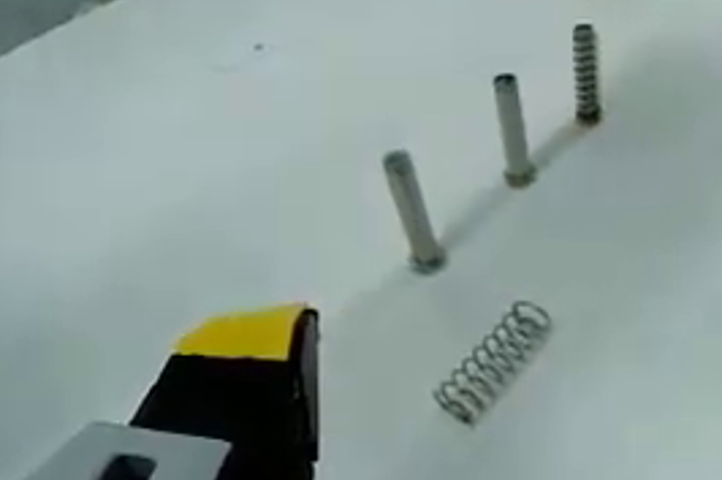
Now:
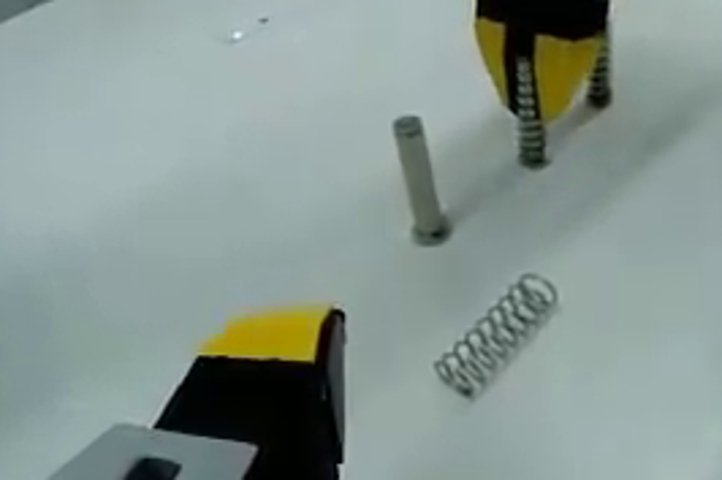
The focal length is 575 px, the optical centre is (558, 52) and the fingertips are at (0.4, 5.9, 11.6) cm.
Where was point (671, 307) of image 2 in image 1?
[665, 325]
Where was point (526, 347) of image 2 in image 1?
[523, 372]
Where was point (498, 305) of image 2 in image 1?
[493, 332]
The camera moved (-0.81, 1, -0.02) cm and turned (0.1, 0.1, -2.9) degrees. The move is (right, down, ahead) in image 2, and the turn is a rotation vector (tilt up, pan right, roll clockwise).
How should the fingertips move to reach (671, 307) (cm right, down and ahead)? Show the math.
Same point in image 1: (665, 325)
Lens distortion: too large to triangulate
Depth by eye ≈ 19.6 cm
Right of the camera ≈ 4.2 cm
Down from the camera ≈ 9.5 cm
From the fingertips = (right, down, depth) - fingertips = (4.2, 9.5, 19.6) - (0.4, 5.9, 11.6) = (3.8, 3.6, 8.0) cm
Would the fingertips close on that exact spot? no
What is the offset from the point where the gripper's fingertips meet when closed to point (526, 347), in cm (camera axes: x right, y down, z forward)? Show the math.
Same point in image 1: (523, 372)
Lens distortion: too large to triangulate
Depth by eye ≈ 18.3 cm
Right of the camera ≈ -1.1 cm
Down from the camera ≈ 10.4 cm
From the fingertips = (right, down, depth) - fingertips = (-1.1, 10.4, 18.3) - (0.4, 5.9, 11.6) = (-1.5, 4.5, 6.7) cm
Would the fingertips close on that exact spot? no
